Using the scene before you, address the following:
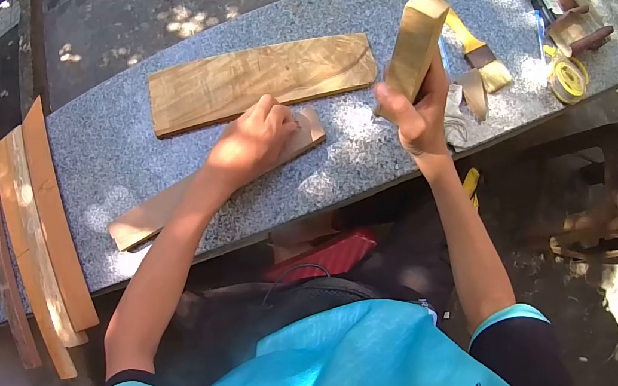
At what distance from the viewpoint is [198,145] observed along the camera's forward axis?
470mm

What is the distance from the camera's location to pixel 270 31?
49.1 cm

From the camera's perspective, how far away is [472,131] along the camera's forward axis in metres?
0.46

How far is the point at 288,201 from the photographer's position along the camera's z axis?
45.4cm

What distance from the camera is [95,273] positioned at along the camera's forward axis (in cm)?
45.2

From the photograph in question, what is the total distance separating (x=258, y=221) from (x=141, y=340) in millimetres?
206

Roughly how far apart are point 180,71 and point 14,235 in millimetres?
392

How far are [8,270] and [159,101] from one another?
0.39m

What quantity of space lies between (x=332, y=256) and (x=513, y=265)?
811 mm

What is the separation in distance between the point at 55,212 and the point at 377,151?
1.525 feet

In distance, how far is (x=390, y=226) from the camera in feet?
2.02

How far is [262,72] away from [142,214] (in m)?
0.24

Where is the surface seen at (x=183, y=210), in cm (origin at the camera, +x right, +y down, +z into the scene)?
(-13.4, 1.8, 37.7)

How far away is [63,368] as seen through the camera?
0.42 meters

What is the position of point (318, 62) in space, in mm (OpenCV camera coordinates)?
(16, -172, 466)

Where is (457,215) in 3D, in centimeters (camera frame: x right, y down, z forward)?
(15.0, 2.1, 34.9)

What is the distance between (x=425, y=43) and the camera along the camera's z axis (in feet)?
0.86

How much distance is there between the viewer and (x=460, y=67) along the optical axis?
475mm
